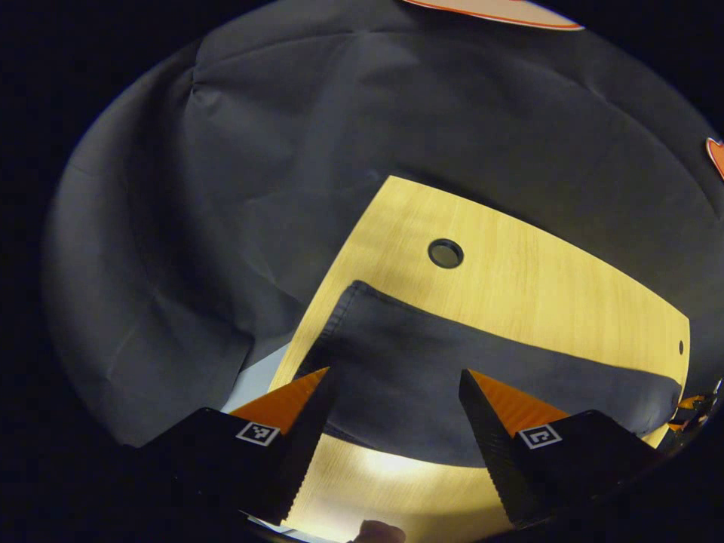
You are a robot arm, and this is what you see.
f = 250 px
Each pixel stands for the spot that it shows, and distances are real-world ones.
Operator: How far does the point at 299,366 sit from the point at 521,400?
Robot: As the crow flies, the point at 521,400 to the point at 299,366 is 23.2cm.
Operator: the depth at the point at 388,208?
Robot: Seen from the camera, the point at 388,208 lies at a depth of 38.5cm.
Operator: How far off is the point at 322,146 from whoever took this picture?
Robot: Seen from the camera, the point at 322,146 lies at a depth of 38.7cm.
Operator: Let me know how far beyond the point at 521,400 the point at 563,206 sits along the viewing direction.
Robot: Along the optical axis, the point at 563,206 is offset behind the point at 521,400 by 18.7cm.
Operator: So how far away from us is the point at 299,366 in this picture?
Robot: Judging by eye, the point at 299,366 is 25.4cm from the camera.
Operator: How far into the scene is the point at 440,302, counting from the camera?
Robot: In camera coordinates, the point at 440,302 has a depth of 29.8cm.
Operator: Checking: how far is the point at 388,208 from the point at 322,146?
Robot: The estimated distance from the point at 322,146 to the point at 388,208 is 18.7cm.
